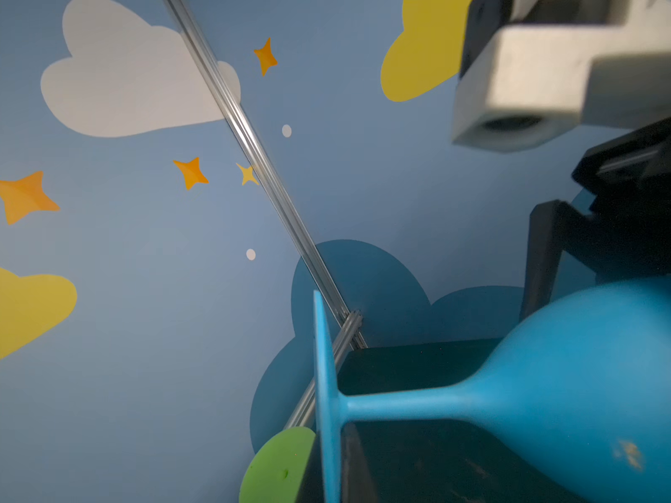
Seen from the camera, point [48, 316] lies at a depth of 35.4 centimetres.
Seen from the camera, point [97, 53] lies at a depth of 49.0 centimetres.
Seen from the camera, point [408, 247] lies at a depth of 67.4 centimetres.
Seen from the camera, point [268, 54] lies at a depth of 61.6 centimetres.
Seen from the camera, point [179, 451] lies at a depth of 42.6 centimetres.
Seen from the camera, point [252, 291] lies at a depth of 61.4 centimetres.
